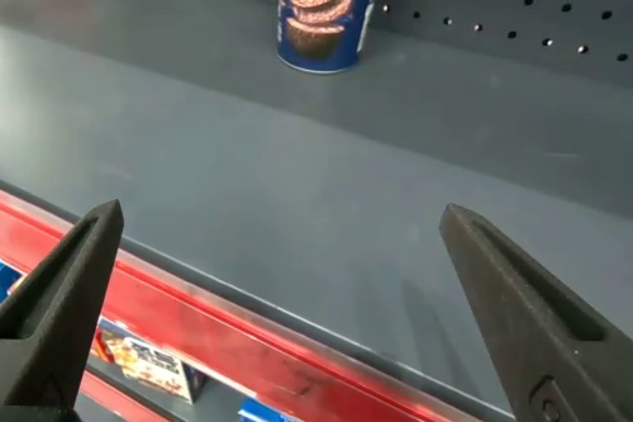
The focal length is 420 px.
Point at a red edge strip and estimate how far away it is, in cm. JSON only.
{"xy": [351, 403], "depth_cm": 18.6}
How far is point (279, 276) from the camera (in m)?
0.215
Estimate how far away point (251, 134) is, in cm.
28.2
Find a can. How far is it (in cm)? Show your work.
Location: (323, 24)
Edge pixels: (277, 36), (363, 36)
Size in pixels = 363 - 277 = 86 px
True size ≈ 6.5 cm
Depth = focal length × true size / size in pixels = 420 × 6.5 / 86 = 31.7 cm
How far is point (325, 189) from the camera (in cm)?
25.2
